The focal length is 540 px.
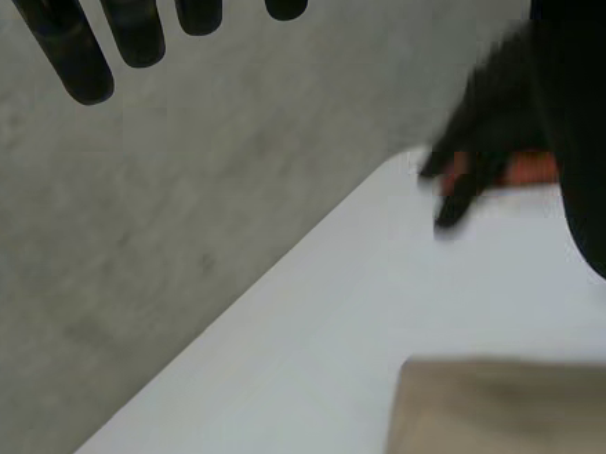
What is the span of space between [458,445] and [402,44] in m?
0.883

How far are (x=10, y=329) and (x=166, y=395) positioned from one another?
0.622 ft

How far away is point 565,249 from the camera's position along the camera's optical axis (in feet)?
1.585

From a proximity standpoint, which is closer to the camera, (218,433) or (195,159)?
(218,433)

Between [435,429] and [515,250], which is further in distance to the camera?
[515,250]

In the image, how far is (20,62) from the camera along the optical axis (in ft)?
2.056

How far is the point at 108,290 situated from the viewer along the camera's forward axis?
67.5cm

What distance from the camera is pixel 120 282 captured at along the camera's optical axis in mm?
685

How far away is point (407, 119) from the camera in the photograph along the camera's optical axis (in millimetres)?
1069

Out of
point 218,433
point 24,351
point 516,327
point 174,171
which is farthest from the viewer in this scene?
point 174,171

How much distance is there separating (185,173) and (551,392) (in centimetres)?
54.7

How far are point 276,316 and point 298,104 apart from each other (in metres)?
0.385

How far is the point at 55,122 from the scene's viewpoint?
2.125 ft

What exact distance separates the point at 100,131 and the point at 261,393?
387mm

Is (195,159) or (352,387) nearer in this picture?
(352,387)

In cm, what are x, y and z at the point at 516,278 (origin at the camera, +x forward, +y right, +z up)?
(48.3, 19.0, -4.5)

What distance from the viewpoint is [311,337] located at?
577 millimetres

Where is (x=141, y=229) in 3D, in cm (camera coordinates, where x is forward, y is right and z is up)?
(70.8, -21.1, -0.3)

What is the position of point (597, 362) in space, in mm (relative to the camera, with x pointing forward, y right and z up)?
(358, 195, -90)

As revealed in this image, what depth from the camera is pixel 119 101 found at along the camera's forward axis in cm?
69.9

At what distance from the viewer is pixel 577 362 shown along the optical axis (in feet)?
1.200

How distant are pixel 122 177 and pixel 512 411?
1.758ft

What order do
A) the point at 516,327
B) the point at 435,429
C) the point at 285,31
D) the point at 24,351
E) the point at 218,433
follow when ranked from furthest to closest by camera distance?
the point at 285,31, the point at 24,351, the point at 218,433, the point at 516,327, the point at 435,429
